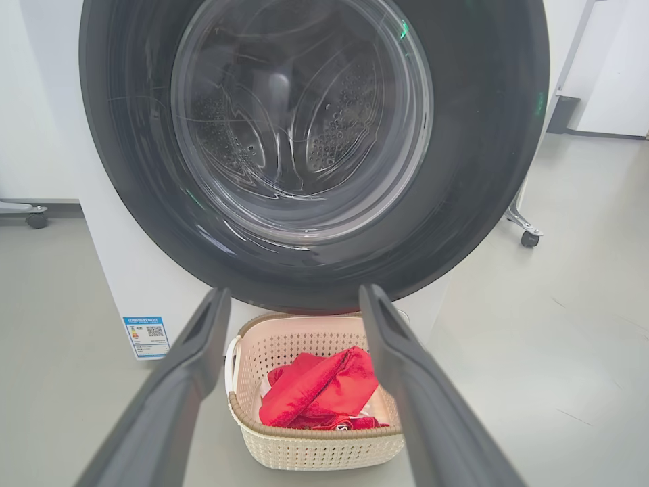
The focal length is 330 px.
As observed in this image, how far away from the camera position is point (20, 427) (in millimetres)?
380

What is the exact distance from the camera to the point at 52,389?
1.420ft

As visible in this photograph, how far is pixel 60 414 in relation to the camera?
1.345ft

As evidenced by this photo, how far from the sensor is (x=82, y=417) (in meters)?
0.42

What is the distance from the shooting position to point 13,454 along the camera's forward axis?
1.161ft

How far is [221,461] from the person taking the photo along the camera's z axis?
437 mm
